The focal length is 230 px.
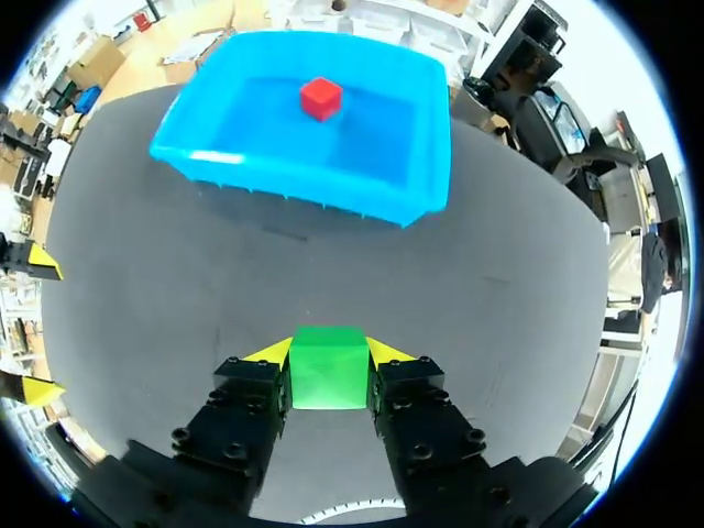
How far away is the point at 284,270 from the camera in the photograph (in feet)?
0.62

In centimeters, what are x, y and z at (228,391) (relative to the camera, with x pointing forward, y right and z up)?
(6.7, -4.0, -4.9)

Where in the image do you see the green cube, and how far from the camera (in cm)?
(328, 377), 9.1 cm

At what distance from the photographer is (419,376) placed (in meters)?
0.07

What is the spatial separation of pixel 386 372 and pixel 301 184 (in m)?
0.13

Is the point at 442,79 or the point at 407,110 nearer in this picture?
the point at 442,79

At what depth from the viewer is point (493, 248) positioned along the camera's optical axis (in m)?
0.20

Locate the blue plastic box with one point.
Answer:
(309,182)

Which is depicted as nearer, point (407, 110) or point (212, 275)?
point (212, 275)

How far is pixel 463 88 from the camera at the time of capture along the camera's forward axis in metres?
0.82

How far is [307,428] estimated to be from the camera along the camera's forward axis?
6.88 inches

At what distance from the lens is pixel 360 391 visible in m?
0.09

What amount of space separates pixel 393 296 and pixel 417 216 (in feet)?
0.23

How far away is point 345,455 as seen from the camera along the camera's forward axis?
0.17 m

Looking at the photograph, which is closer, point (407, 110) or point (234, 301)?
point (234, 301)

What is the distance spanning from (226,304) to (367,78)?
0.27 m

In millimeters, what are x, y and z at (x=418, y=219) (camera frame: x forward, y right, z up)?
(200, 72, 34)

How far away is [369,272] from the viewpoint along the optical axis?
0.635 feet

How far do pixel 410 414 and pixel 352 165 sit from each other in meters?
0.20
